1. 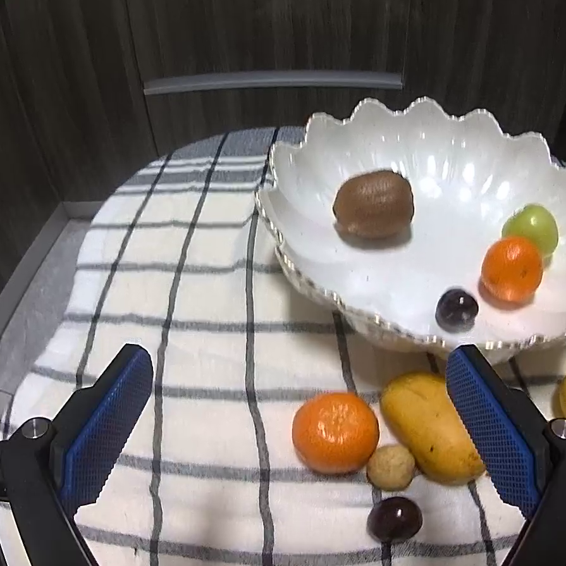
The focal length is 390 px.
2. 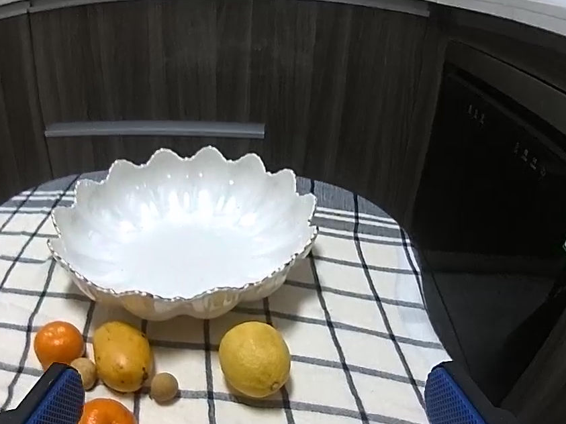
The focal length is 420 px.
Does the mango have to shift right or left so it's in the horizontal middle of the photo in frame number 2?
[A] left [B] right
B

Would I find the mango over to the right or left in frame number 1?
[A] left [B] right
B

